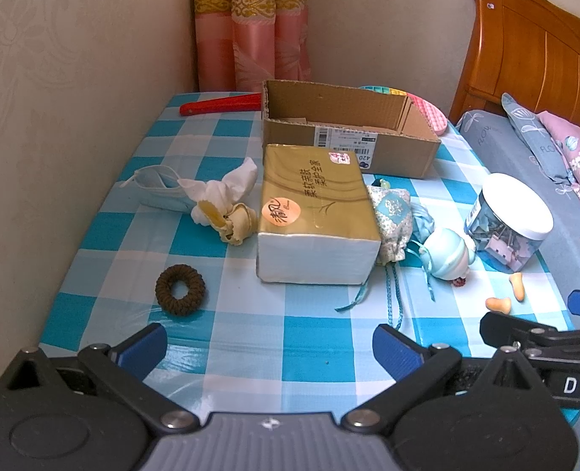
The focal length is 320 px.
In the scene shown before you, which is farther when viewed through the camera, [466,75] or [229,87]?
[466,75]

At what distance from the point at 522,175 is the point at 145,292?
943mm

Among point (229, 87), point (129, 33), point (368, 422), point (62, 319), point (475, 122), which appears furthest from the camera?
point (475, 122)

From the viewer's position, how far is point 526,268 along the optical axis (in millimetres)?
301

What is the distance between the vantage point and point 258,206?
0.330 meters

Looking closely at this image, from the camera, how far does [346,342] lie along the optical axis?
23.2 cm

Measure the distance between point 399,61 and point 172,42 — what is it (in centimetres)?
93.9

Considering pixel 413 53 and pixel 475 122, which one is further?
pixel 413 53

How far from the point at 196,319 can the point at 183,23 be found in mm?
589

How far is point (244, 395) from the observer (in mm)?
196

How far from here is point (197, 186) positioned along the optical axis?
27.6 centimetres

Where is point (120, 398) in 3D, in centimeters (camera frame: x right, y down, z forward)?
(-4.1, 3.9, 6.1)

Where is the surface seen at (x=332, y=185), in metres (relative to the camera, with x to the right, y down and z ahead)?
(0.037, -0.042, 0.267)

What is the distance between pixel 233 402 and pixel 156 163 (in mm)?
310

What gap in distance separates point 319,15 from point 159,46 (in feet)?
2.598

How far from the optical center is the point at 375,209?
0.280 meters

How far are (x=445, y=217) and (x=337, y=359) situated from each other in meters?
0.229

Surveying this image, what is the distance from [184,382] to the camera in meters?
0.198

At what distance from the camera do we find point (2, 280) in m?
0.161

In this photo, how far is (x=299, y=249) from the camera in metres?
0.236

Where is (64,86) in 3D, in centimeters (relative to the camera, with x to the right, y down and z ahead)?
(-20.8, -14.5, 21.7)

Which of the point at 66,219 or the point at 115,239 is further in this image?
the point at 115,239

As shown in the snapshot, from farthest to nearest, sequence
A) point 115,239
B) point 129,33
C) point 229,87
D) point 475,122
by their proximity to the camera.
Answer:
point 475,122 → point 229,87 → point 129,33 → point 115,239
